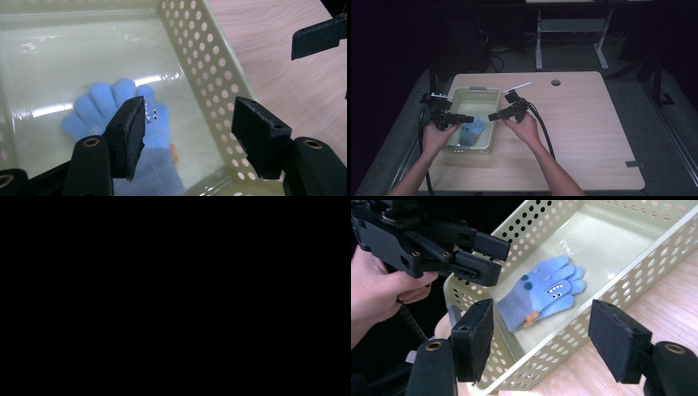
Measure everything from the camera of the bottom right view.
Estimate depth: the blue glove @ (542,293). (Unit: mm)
251 millimetres
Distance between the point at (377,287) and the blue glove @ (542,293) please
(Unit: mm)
188 millimetres
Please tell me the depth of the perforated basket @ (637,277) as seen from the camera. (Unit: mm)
168 millimetres
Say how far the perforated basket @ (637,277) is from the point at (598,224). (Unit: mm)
153 millimetres
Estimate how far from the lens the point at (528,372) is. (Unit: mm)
183 millimetres
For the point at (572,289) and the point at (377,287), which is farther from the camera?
The point at (572,289)
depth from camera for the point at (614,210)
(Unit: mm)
269 millimetres
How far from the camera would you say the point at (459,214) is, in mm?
347 millimetres
